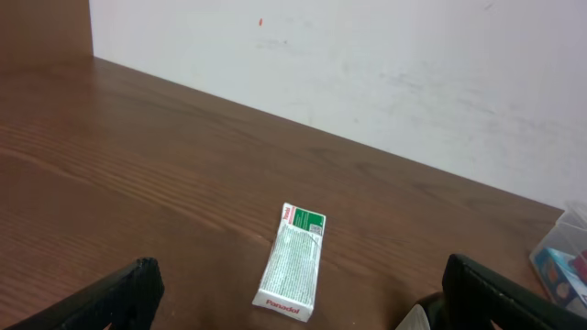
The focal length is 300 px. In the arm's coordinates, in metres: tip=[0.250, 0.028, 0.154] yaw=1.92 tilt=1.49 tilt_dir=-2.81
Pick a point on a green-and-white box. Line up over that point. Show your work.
Green-and-white box: at (286, 293)
Spot straight below the gripper: below the picture
Gap right in the picture: about 0.032 m
Gap up in the picture: about 0.095 m
Picture right, in the arm's axes = (cos(yaw), sin(yaw)) = (cos(1.92), sin(1.92)) = (-0.342, 0.940)
Picture up, in the arm's axes = (-sin(yaw), cos(yaw)) = (-0.940, -0.342)
Move = gap right * picture right + gap up * picture up = 0.032 * (-0.342, 0.940) + 0.095 * (-0.940, -0.342) = (-0.100, -0.002) m
Goal = tip + move = (0.250, 0.028) + (-0.100, -0.002) = (0.150, 0.026) m
Distance to move = sqrt((-0.100)^2 + (-0.002)^2) = 0.100 m
Lined up to begin with (within 0.02 m)? 0.100 >= 0.02, so no
